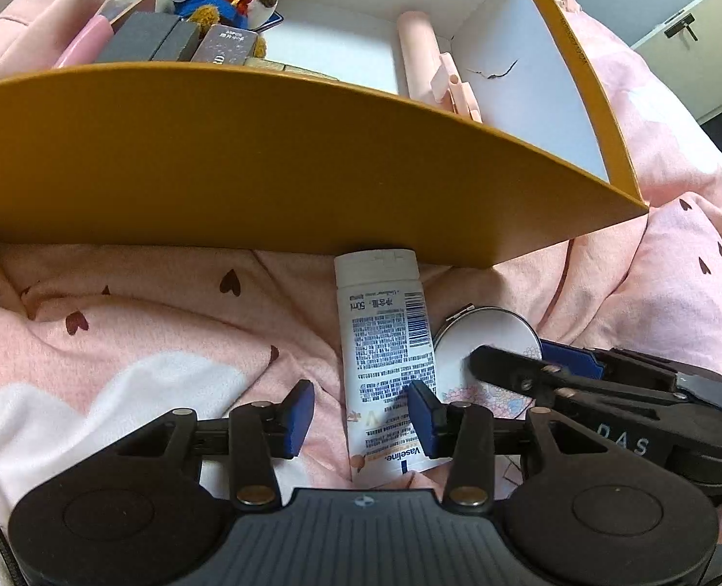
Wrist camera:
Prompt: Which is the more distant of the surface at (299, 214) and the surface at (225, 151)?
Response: the surface at (299, 214)

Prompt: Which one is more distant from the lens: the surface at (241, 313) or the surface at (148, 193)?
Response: the surface at (241, 313)

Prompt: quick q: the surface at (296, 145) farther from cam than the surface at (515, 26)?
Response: no

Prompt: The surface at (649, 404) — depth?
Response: around 98 millimeters

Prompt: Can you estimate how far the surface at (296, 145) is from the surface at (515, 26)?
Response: around 230 millimeters

